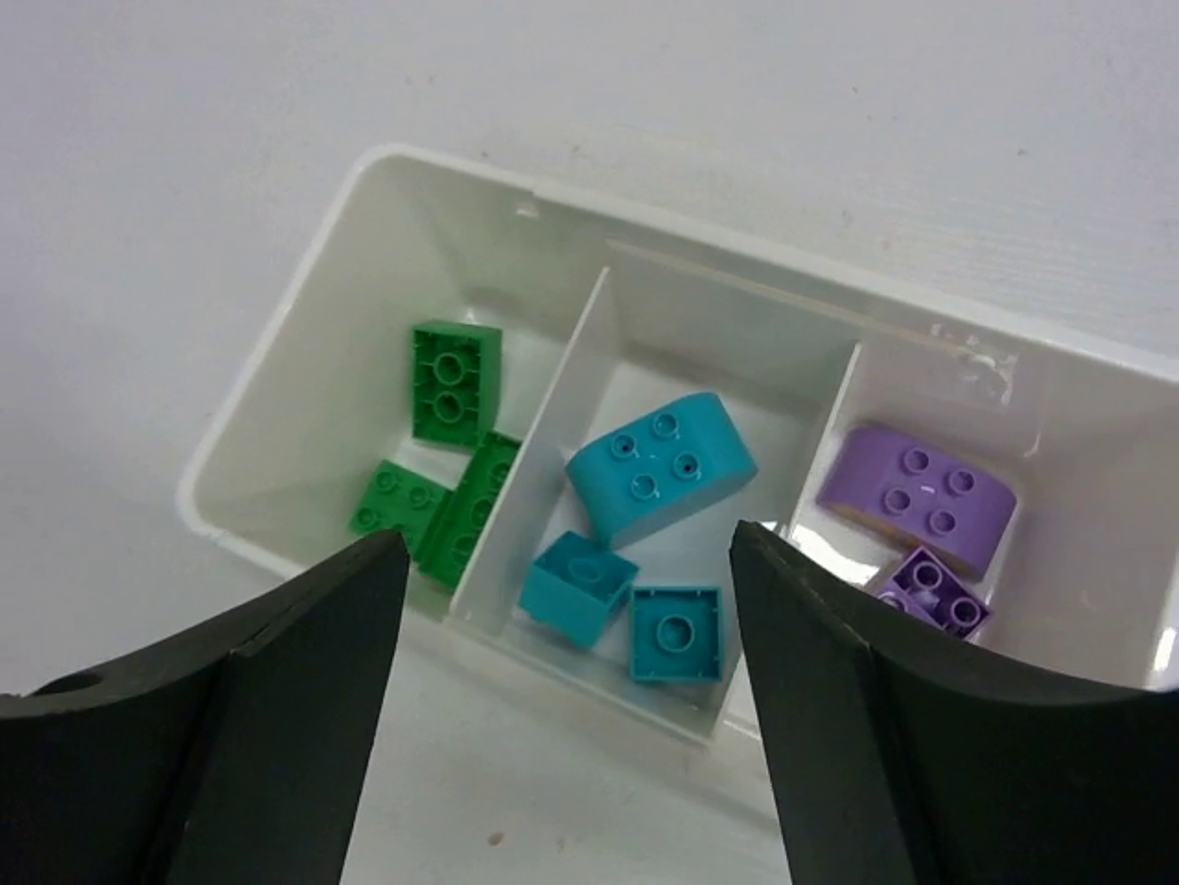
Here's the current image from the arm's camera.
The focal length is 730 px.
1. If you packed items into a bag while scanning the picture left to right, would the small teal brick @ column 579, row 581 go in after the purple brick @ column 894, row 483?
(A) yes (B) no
(B)
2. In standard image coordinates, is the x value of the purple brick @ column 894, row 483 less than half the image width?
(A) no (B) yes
(A)
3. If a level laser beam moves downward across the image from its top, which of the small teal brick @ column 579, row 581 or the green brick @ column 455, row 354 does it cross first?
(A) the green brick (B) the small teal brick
(A)
